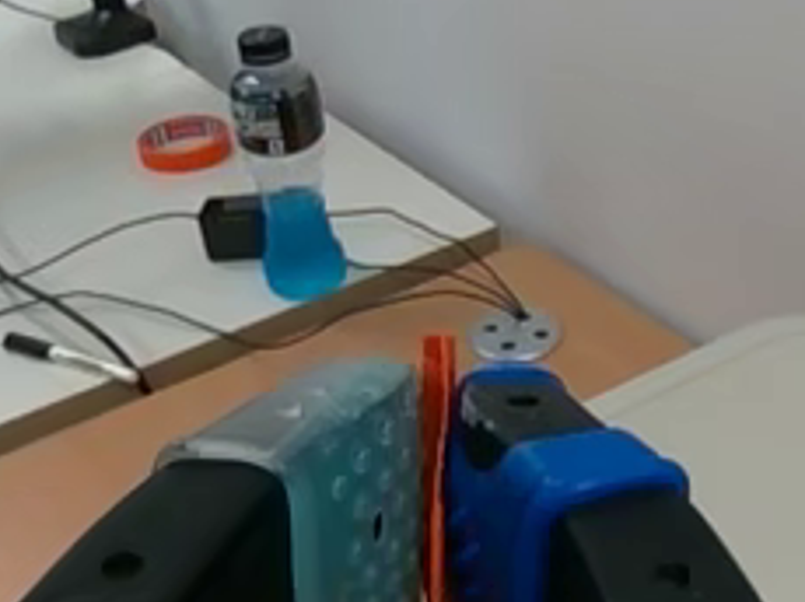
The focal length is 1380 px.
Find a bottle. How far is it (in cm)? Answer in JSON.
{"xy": [274, 92], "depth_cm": 105.7}
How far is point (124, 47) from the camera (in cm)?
164.8
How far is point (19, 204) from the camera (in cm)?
132.5
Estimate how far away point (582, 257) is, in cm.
118.2
